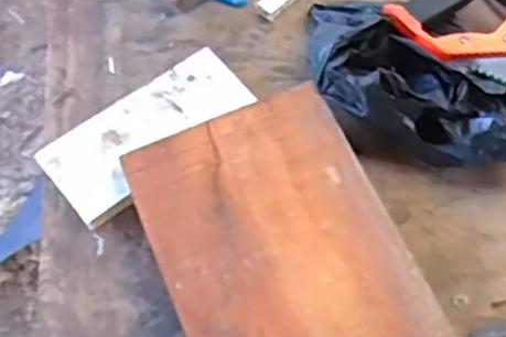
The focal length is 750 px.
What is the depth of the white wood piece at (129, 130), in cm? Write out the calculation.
Endpoints: (61, 193), (233, 72)
Real size ≈ 19.9 cm
Size in pixels = √((233 - 61)² + (193 - 72)²) = 210 px
Distance = focal length · real size / size in pixels = 750 · 19.9 / 210 = 71.1 cm
